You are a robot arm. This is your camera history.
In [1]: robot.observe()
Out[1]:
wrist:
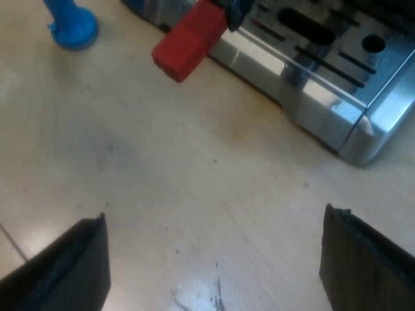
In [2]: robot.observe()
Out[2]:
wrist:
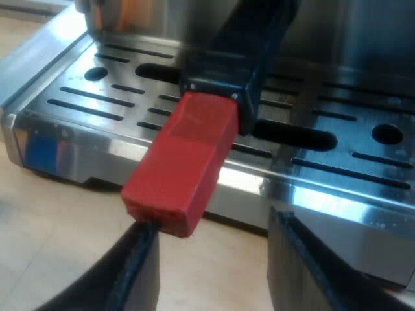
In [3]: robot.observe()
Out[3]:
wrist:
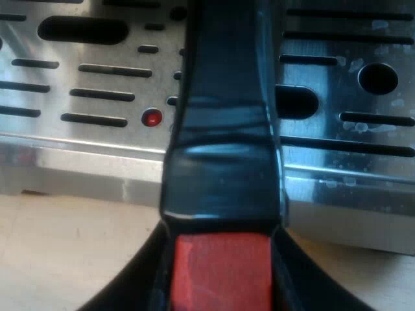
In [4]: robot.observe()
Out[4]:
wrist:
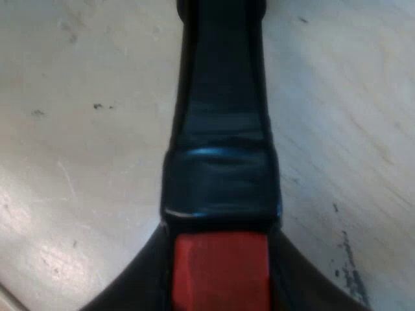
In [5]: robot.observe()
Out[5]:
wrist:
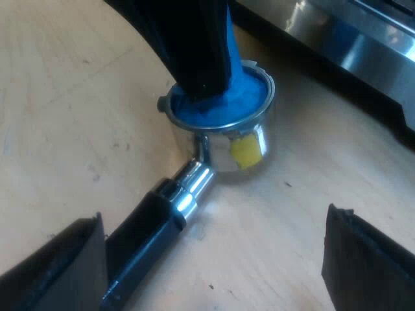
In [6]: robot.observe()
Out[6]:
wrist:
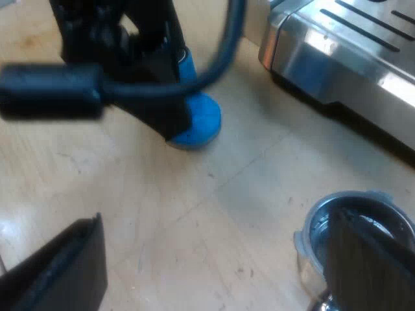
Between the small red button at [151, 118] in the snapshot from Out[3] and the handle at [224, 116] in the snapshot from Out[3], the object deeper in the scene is the small red button.
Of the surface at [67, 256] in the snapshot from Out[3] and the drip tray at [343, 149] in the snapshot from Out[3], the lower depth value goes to the drip tray at [343, 149] in the snapshot from Out[3].
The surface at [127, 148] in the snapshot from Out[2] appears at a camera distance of 28 centimetres.
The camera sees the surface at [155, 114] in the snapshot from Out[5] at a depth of 26 centimetres.
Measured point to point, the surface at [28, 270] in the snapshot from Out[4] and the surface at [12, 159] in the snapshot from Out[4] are 5 centimetres apart.
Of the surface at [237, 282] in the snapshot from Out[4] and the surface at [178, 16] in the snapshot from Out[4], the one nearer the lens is the surface at [237, 282] in the snapshot from Out[4].
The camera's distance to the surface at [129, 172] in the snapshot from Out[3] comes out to 21 centimetres.
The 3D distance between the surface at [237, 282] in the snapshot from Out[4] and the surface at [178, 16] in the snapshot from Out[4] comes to 15 centimetres.
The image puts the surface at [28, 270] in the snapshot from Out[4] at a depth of 16 centimetres.
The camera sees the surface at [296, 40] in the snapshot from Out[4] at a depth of 19 centimetres.
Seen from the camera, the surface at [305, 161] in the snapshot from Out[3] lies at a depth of 19 centimetres.
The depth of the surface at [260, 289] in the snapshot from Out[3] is 9 centimetres.
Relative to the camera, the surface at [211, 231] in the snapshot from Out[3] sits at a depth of 9 centimetres.
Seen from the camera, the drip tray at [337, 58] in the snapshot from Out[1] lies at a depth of 33 centimetres.
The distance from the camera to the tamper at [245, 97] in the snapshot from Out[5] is 21 centimetres.
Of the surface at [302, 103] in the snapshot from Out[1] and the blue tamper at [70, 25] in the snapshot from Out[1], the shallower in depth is the surface at [302, 103] in the snapshot from Out[1].
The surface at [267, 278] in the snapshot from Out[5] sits 20 centimetres from the camera.
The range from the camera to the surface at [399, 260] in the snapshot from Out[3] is 22 centimetres.
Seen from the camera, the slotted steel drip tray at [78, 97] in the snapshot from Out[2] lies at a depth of 32 centimetres.
